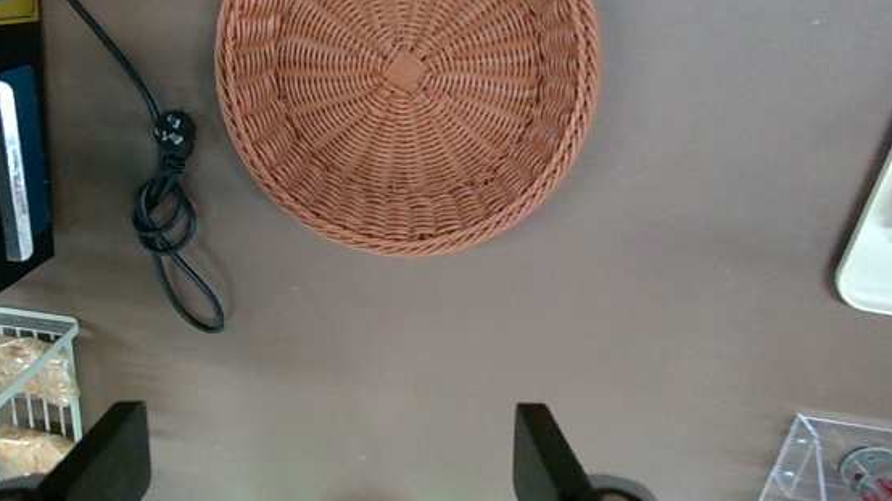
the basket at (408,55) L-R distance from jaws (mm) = right: 35
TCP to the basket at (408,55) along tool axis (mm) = 364
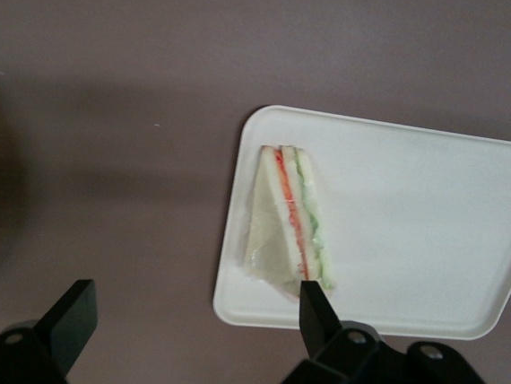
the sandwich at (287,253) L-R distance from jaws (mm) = right: 68
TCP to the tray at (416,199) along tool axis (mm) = 237
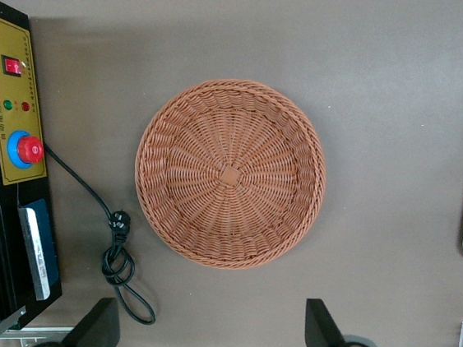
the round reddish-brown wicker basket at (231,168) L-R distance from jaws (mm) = right: 3
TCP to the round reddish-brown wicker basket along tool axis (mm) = 371
